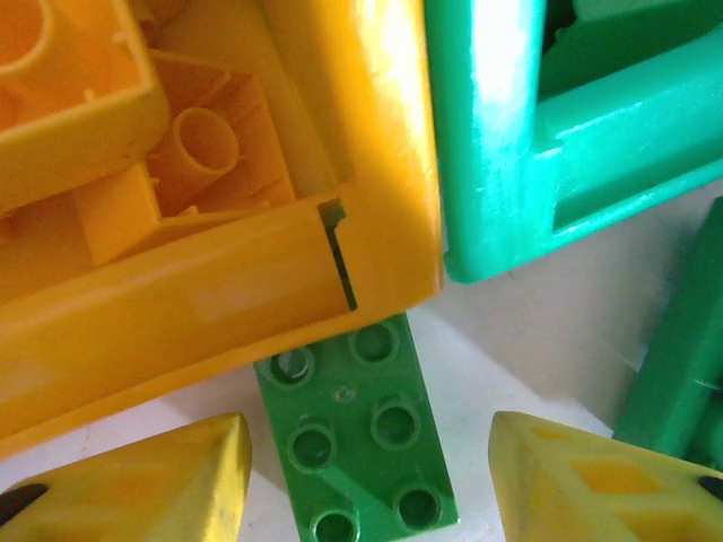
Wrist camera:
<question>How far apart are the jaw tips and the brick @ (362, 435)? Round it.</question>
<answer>around 1 cm</answer>
